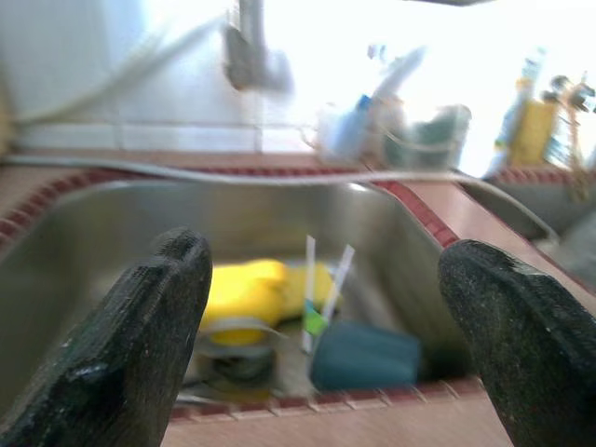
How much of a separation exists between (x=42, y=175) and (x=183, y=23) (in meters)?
0.244

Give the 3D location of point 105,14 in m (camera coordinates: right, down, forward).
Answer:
(-0.229, -0.242, 0.441)

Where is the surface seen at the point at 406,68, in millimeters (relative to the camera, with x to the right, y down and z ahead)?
(149, -212, 524)

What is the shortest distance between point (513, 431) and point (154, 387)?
0.230ft

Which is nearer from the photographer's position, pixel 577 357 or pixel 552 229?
pixel 577 357

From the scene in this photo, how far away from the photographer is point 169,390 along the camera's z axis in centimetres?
7.5

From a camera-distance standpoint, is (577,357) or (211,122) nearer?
(577,357)

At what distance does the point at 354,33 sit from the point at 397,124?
0.142 m

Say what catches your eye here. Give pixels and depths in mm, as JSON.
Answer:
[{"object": "yellow sponge", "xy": [244, 288], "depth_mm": 384}, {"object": "dark blue cup", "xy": [362, 358], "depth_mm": 337}]

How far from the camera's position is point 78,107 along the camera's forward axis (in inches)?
18.96

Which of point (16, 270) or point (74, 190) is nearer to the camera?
point (16, 270)

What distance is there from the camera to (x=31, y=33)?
0.439 meters

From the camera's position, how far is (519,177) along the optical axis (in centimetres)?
54.3

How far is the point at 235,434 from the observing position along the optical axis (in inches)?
6.99

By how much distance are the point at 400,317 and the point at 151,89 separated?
0.423 metres

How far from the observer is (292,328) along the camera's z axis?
1.502 ft

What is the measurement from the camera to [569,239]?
547mm

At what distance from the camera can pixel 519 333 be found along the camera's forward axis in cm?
7.1
